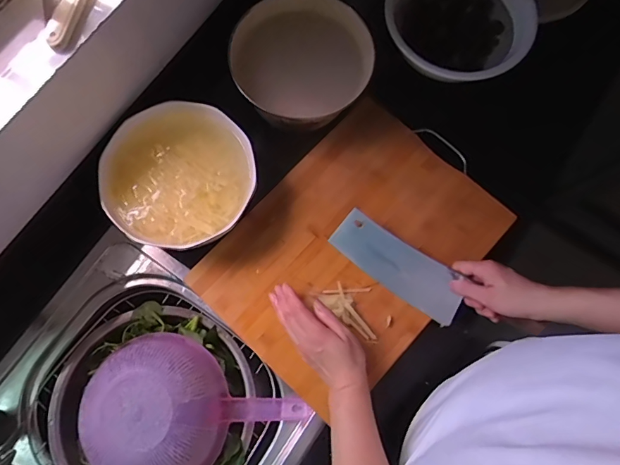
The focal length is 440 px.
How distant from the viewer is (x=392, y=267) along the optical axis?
62.0 centimetres

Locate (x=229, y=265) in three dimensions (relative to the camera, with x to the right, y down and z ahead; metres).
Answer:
(-0.117, 0.048, 0.625)

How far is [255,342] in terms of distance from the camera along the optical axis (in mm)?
592

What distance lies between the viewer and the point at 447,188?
65.6cm

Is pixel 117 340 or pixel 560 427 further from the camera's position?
pixel 117 340

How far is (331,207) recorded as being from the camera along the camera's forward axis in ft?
2.12

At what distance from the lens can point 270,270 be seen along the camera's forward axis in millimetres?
623

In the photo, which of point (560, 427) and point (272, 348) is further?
point (272, 348)

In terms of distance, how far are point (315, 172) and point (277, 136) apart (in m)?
0.09

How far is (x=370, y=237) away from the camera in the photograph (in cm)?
61.5

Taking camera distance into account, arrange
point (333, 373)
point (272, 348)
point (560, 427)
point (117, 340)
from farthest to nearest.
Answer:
point (117, 340) → point (272, 348) → point (333, 373) → point (560, 427)

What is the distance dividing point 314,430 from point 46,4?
60.6 centimetres

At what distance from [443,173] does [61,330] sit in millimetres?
605

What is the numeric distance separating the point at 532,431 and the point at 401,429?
316 millimetres

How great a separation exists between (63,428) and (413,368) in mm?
497

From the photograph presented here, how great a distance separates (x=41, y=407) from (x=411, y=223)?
1.940 ft

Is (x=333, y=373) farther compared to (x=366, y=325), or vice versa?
(x=366, y=325)

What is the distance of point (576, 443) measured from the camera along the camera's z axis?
0.29 m

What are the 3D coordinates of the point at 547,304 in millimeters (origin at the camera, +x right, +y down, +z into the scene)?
(273, 84, 534)

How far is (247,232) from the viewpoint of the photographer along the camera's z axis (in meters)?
0.64

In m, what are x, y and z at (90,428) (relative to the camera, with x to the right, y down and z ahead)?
(-0.271, 0.243, 0.519)

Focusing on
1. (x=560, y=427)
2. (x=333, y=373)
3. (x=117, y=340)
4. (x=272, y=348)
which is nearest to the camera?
(x=560, y=427)

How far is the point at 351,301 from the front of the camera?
0.61m
